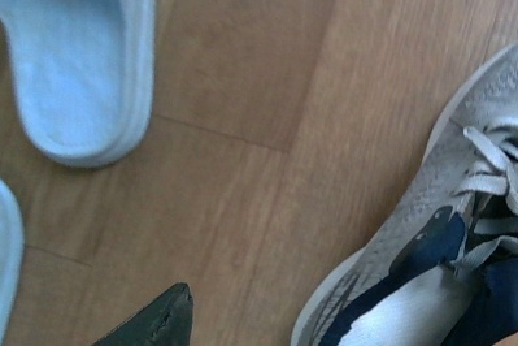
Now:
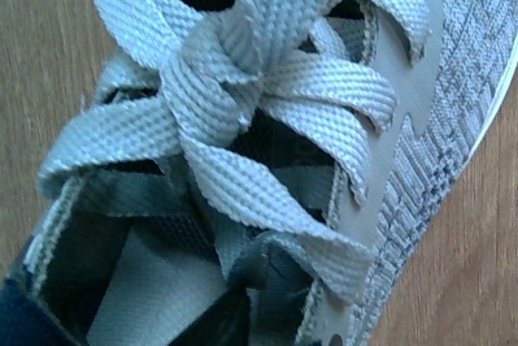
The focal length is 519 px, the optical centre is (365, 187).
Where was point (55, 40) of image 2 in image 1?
[358, 131]
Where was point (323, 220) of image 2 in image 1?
out of view
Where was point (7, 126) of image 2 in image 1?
[317, 163]
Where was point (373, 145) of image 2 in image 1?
out of view
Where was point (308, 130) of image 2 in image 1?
out of view
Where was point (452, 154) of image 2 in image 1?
out of view
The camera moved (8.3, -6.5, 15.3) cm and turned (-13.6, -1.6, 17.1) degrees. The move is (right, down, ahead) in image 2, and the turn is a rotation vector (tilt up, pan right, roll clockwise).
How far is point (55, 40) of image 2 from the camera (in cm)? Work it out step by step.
Match in image 1: (358, 131)
Lens distortion: small
Without the rotation = (358, 131) rotated by (13.6, 1.6, -17.1) degrees = (336, 5)
Disparity in x = 336 - 55 = 281 px
Pixels from centre = 336 - 365 = -29 px
Depth = (focal length * move right - pixels from centre * move ahead) / disparity = (519 * 8.3 - (-29) * 15.3) / 281 = (4307.7 - (-443.7)) / 281 = 4751.4 / 281 = 16.9 cm
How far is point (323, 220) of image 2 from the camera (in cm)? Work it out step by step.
Match in image 1: out of view, so can't triangulate
Estimated depth ~ 7.6 cm
